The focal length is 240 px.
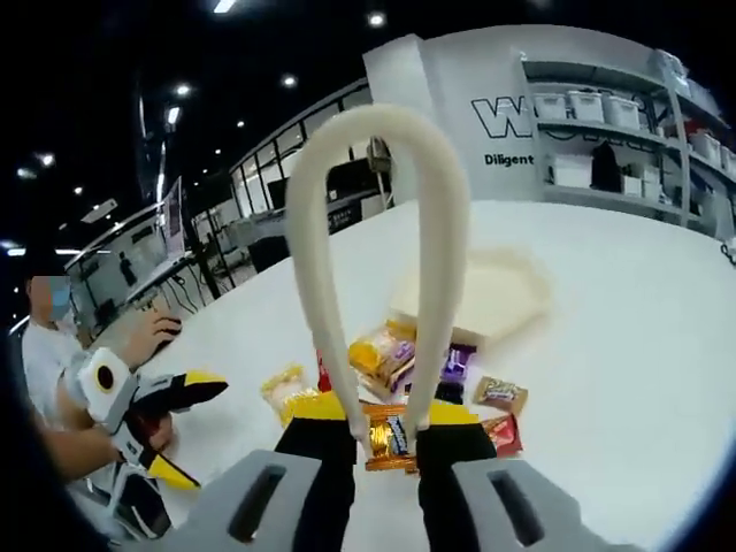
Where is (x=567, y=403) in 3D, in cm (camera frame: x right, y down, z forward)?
(15.7, 9.7, 14.3)

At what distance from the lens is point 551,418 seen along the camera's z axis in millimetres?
138

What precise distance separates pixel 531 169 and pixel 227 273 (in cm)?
354.2

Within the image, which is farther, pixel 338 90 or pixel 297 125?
pixel 297 125

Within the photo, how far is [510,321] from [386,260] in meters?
0.311

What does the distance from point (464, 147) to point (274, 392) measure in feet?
8.829

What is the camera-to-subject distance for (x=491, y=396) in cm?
17.0

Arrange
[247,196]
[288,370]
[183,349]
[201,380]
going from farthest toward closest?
[247,196]
[183,349]
[288,370]
[201,380]

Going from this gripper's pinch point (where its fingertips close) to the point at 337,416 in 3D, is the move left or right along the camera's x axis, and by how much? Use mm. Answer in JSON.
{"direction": "left", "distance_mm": 27}

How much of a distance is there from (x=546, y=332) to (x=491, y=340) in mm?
69

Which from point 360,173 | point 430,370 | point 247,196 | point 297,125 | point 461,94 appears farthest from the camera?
point 247,196

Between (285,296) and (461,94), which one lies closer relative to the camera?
(285,296)

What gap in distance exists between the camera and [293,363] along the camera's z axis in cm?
26.9

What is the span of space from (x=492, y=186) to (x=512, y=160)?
377 mm

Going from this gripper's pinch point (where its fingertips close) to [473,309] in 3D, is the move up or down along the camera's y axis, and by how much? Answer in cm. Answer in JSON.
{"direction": "up", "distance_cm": 2.9}

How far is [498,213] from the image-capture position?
0.708 meters

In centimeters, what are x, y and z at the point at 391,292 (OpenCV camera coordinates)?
(1.5, 0.7, 37.6)

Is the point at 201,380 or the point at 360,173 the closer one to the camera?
the point at 201,380

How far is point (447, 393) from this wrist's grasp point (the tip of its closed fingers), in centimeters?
7.9

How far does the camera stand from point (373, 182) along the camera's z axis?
2535 millimetres

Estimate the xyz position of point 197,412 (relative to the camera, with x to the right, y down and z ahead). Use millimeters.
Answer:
(-227, 153, 204)

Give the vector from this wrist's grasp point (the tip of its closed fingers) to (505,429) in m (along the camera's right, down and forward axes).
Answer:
(0.076, 0.045, 0.006)

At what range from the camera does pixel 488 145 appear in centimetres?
200.8

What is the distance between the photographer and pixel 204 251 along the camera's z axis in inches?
27.67

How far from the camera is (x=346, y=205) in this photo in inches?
88.75

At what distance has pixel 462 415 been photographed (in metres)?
0.083

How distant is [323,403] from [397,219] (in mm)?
817
